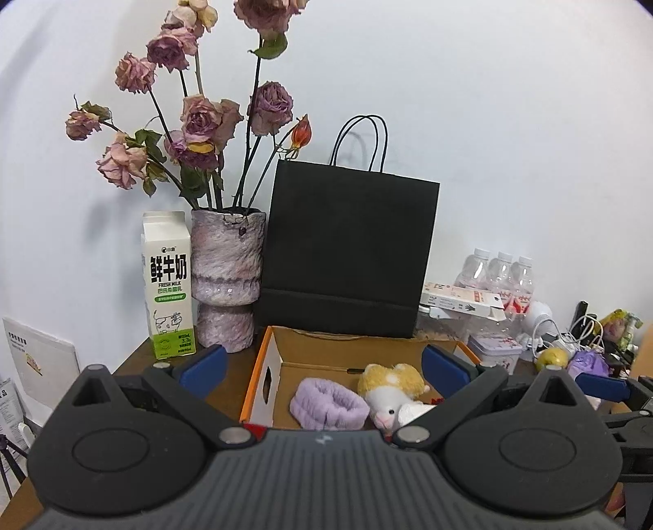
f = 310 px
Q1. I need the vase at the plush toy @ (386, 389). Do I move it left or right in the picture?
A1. right

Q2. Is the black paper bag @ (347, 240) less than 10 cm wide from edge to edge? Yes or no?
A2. no

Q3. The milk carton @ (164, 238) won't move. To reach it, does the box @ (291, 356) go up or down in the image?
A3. up

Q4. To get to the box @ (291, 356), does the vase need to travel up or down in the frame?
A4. down

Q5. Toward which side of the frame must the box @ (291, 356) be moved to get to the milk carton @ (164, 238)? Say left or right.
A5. left

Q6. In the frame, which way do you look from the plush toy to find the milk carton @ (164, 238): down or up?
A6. up

